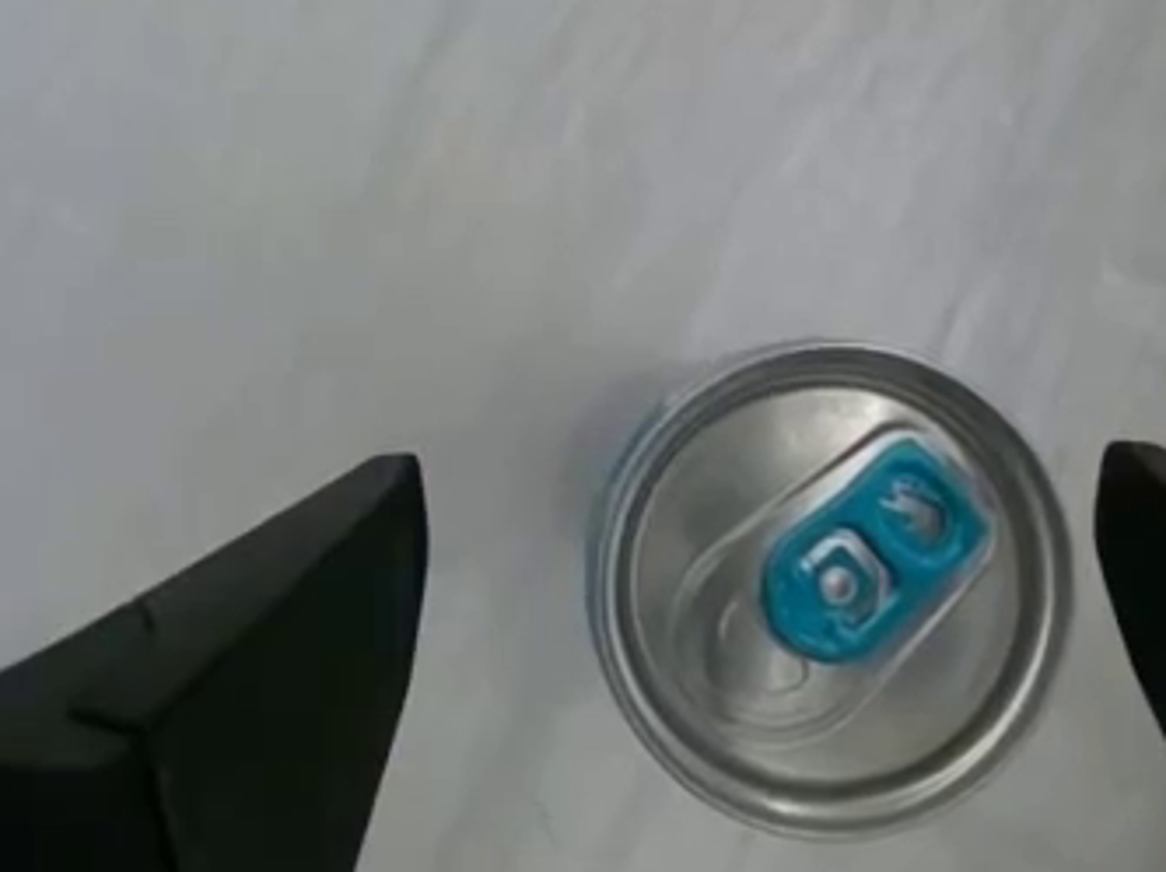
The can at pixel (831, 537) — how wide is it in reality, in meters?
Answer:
0.054 m
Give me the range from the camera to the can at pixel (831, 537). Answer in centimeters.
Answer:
12.6 cm
